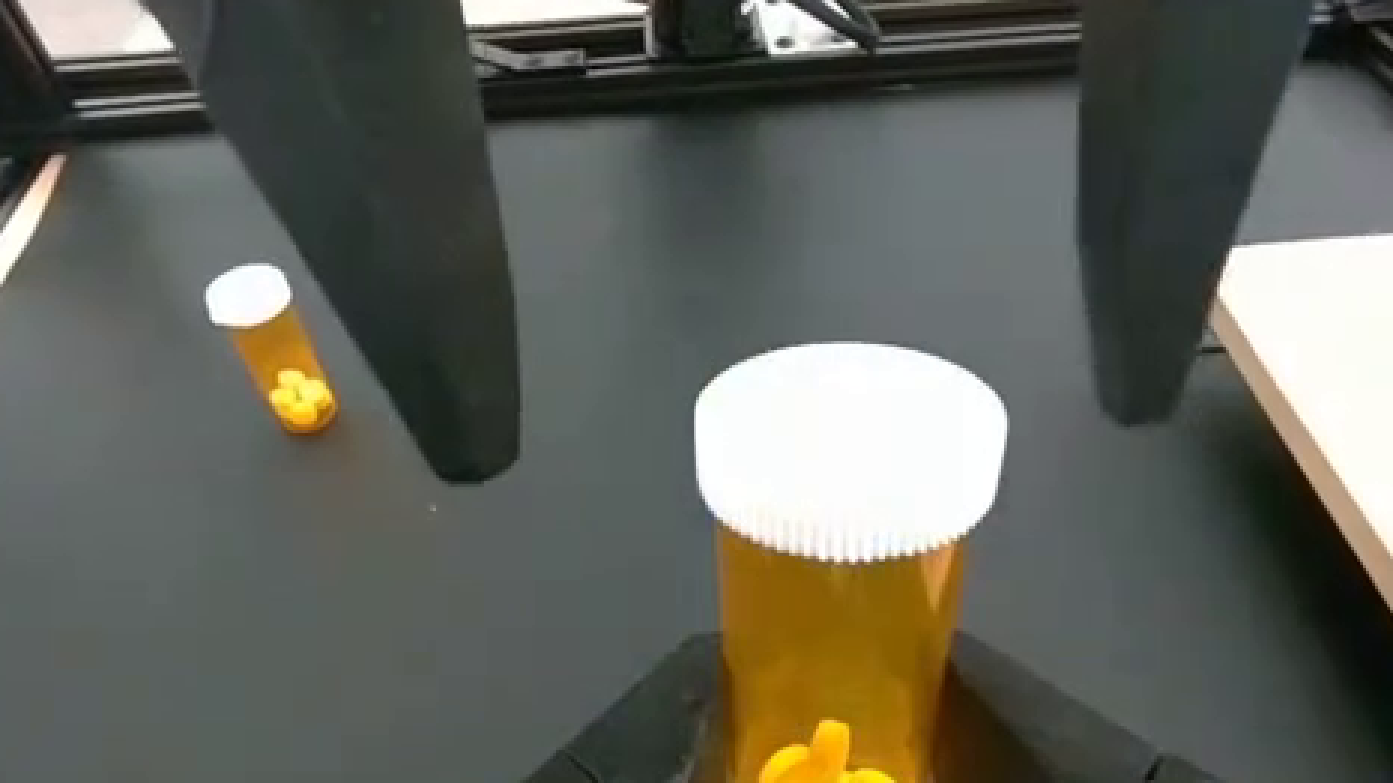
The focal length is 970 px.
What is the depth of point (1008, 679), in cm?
9.0
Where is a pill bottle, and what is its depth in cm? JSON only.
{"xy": [853, 431], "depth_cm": 9.0}
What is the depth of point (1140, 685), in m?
0.292
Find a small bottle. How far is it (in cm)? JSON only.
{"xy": [249, 297], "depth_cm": 33.2}
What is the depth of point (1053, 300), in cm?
40.6
